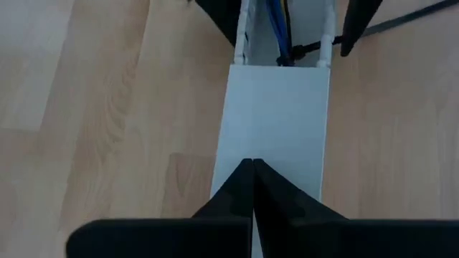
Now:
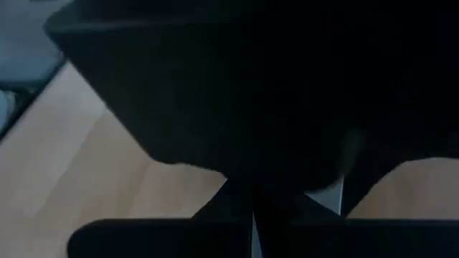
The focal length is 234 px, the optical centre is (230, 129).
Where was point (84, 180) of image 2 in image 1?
[57, 57]
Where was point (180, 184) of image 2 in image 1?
[164, 36]
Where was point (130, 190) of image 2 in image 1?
[112, 55]
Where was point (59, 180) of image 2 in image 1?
[29, 63]
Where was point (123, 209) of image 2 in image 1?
[111, 73]
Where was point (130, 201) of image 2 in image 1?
[116, 65]
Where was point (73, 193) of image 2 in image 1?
[50, 71]
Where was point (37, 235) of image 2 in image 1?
[31, 117]
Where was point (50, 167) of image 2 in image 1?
[11, 52]
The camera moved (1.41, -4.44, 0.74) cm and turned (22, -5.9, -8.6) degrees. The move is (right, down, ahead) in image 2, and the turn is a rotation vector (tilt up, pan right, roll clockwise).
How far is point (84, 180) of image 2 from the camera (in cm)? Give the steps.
In image 1: (57, 57)
Lens distortion: small
Without the rotation = (57, 57) rotated by (-22, 5.9, 8.6) degrees = (105, 130)
Parallax in y = 130 - 180 = -50 px
Pixels from centre = 130 - 129 = 1 px
Depth = (focal length * move down - pixels from centre * move ahead) / parallax = (234 * (-4.44) - 1 * 0.74) / (-50) = (-1038.96 - 0.74) / (-50) = -1039.7 / (-50) = 20.8 cm
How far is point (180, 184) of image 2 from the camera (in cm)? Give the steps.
In image 1: (164, 36)
Lens distortion: small
Without the rotation = (164, 36) rotated by (-22, 5.9, 8.6) degrees = (200, 125)
Parallax in y = 125 - 184 = -59 px
Pixels from centre = 125 - 129 = -4 px
Depth = (focal length * move down - pixels from centre * move ahead) / parallax = (234 * (-4.44) - (-4) * 0.74) / (-59) = (-1038.96 - (-2.96)) / (-59) = -1036 / (-59) = 17.6 cm
